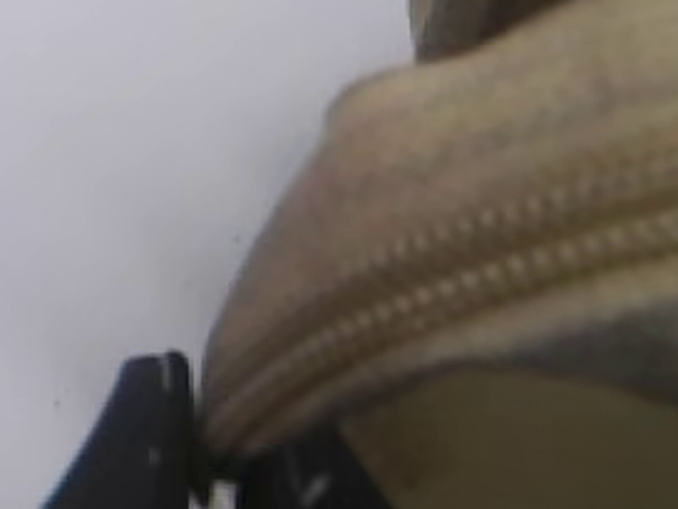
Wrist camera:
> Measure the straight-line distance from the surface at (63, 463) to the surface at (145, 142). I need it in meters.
0.091 m
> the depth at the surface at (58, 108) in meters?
0.316 m
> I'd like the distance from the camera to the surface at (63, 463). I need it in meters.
0.261 m
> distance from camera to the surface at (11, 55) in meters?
0.323 m
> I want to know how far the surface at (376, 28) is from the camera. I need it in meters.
0.354 m
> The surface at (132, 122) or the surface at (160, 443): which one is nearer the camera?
the surface at (160, 443)
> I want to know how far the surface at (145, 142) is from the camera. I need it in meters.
0.314 m
